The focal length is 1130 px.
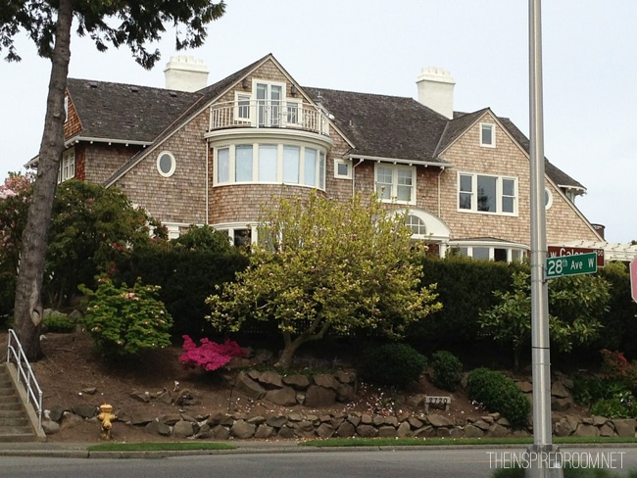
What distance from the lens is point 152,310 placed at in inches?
1134

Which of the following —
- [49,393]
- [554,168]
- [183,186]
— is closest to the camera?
[49,393]

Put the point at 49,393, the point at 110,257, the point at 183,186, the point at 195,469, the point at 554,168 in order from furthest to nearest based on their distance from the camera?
the point at 554,168, the point at 183,186, the point at 110,257, the point at 49,393, the point at 195,469

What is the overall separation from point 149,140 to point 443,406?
645 inches

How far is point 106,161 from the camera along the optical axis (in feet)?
135

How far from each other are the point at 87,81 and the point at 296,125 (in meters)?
8.99

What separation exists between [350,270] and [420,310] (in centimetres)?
244

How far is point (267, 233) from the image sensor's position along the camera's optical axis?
31766 millimetres

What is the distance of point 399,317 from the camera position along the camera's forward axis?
106ft

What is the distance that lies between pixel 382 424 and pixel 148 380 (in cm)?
608

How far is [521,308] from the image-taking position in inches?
1313

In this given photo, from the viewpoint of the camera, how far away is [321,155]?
42.1 m

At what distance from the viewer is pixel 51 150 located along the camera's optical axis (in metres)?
28.3

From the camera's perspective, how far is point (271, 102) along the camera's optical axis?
137 ft

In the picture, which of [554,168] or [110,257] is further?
[554,168]

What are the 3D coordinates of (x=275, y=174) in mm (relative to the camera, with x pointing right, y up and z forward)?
(-1516, 2282, 40250)

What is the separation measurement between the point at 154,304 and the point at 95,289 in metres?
4.54

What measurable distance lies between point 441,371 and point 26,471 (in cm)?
1641

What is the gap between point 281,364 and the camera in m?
30.8

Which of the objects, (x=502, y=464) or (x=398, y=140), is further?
(x=398, y=140)

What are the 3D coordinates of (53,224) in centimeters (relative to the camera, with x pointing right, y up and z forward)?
(-777, 42, 3319)

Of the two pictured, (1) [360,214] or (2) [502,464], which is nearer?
(2) [502,464]

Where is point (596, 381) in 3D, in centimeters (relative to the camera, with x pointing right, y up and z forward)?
(841, -431, 3425)
